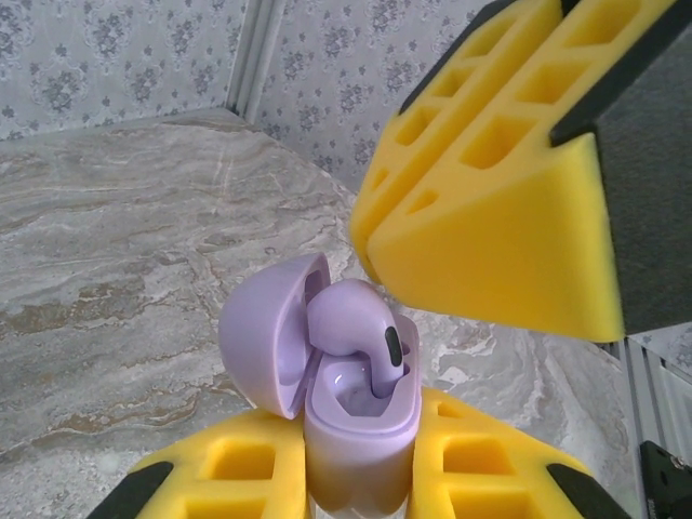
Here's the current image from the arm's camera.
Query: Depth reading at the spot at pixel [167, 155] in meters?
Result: 0.532m
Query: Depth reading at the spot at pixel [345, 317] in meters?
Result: 0.079m
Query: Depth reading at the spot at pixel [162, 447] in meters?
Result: 0.274m
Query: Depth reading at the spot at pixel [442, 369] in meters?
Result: 0.430m
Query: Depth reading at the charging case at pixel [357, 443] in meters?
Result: 0.065m
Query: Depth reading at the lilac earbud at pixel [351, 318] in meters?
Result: 0.079m
